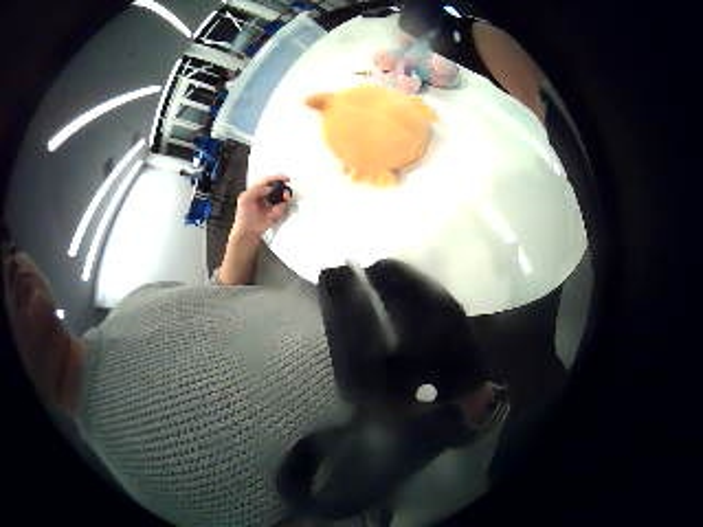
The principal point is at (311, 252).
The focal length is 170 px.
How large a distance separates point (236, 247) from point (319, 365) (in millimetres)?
297

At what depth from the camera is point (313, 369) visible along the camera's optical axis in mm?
149

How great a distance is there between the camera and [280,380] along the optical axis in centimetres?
13.0

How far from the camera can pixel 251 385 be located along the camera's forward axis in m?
0.118

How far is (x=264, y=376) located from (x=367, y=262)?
177mm

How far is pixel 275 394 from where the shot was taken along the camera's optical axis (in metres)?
0.117

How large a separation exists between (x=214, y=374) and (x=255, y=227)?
27.6 centimetres

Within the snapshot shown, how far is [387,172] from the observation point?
0.174 m

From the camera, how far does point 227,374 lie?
0.121 m

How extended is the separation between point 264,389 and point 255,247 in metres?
0.303

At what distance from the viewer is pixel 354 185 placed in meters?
0.237

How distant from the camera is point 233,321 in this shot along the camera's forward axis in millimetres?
192

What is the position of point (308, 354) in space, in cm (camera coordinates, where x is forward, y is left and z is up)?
(16.7, 0.3, -11.2)

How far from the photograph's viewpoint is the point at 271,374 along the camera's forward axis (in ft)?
0.443

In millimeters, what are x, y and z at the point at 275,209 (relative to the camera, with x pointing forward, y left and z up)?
(327, 71, 84)

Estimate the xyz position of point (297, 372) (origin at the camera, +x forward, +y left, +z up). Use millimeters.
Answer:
(143, 14, -118)
